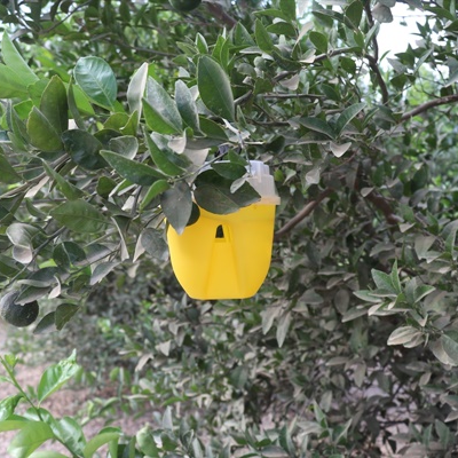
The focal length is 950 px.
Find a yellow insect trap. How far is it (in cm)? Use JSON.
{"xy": [228, 245], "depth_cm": 119.8}
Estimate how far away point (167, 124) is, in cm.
104.7
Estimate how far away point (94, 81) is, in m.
1.129
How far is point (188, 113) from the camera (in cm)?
106.5
